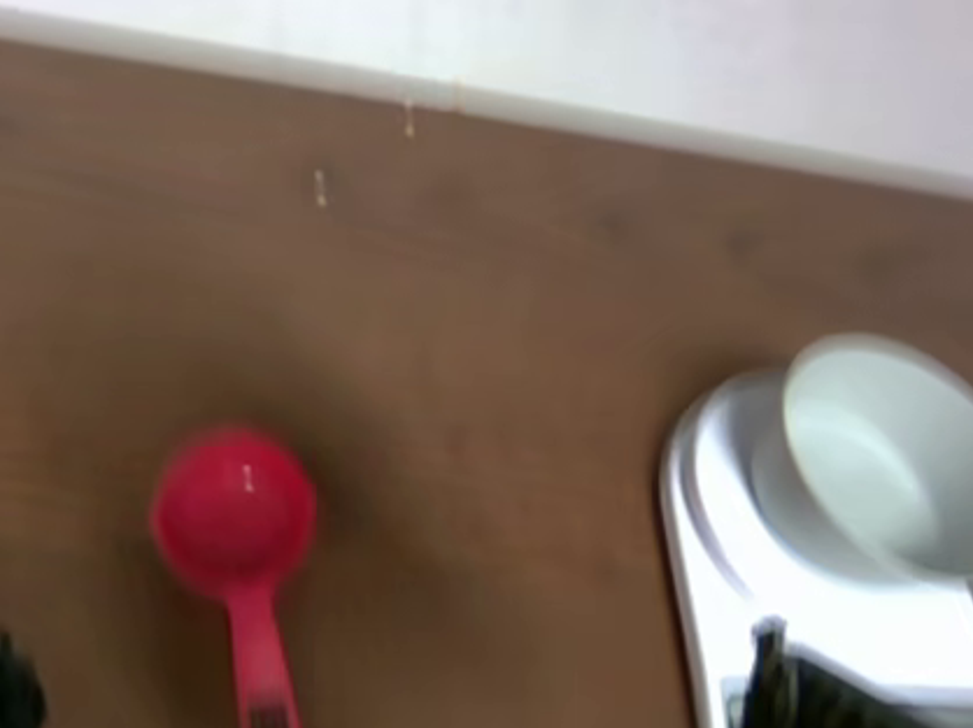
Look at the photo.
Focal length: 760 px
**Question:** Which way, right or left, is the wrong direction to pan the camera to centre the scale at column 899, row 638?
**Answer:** left

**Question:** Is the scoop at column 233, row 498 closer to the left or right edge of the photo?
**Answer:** left

